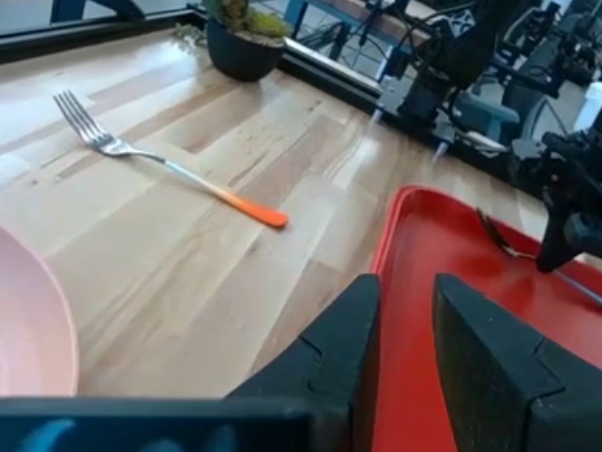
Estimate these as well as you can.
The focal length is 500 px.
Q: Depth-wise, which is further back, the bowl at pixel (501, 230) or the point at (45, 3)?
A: the point at (45, 3)
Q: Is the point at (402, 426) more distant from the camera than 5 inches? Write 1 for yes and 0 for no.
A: 1
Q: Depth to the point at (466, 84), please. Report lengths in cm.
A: 69.5 centimetres
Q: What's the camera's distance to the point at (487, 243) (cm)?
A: 52.4 centimetres
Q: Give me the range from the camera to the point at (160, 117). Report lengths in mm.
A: 504 millimetres
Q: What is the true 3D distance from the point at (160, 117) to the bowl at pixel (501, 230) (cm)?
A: 36.8 centimetres
